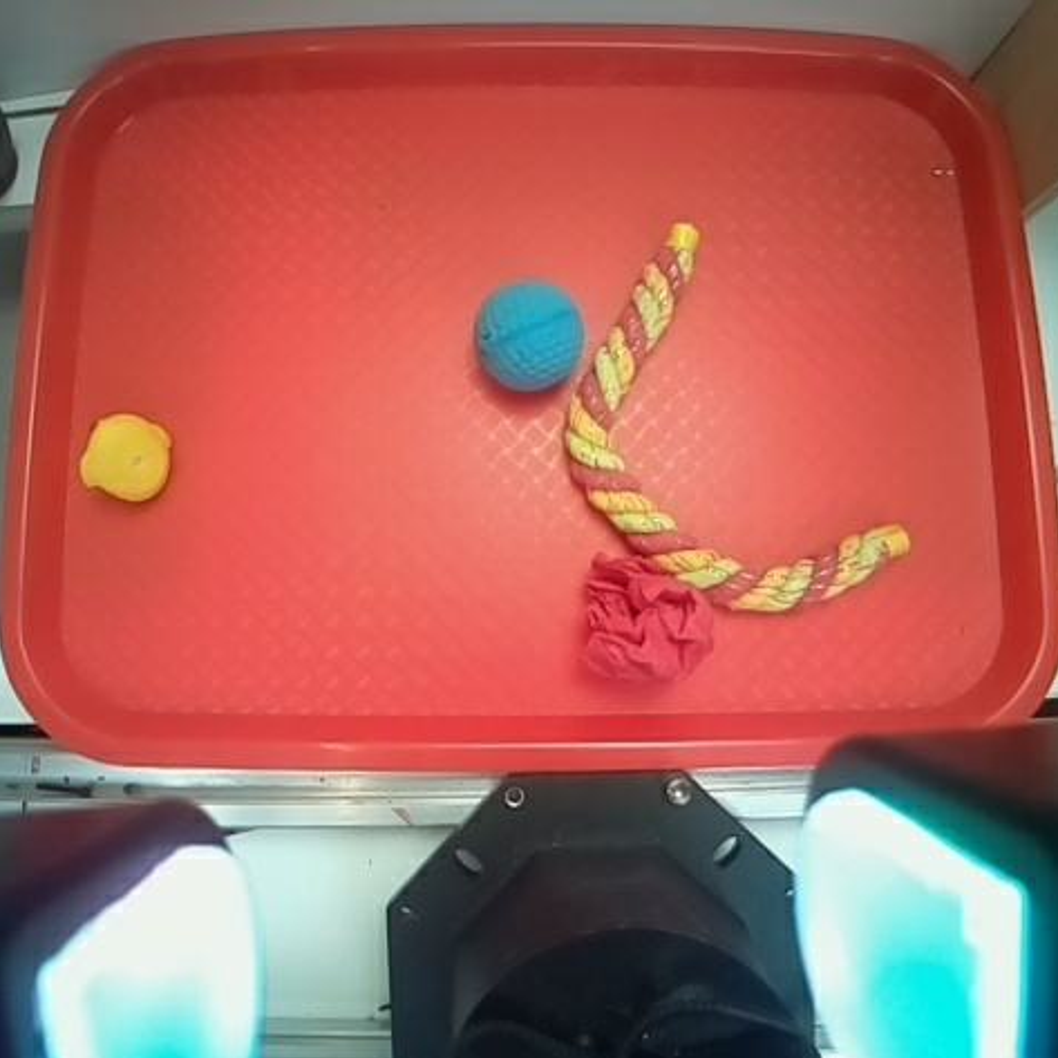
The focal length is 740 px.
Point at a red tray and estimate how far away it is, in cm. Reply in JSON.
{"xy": [305, 180], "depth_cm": 29.4}
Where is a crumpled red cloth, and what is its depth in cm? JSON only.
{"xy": [643, 618], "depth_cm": 24.9}
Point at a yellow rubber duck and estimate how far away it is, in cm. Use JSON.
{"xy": [126, 459], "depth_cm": 26.8}
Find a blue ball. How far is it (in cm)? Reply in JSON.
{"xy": [529, 336], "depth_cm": 25.7}
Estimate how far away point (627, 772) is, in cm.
26.4
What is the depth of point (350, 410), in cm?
28.6
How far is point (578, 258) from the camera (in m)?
0.296
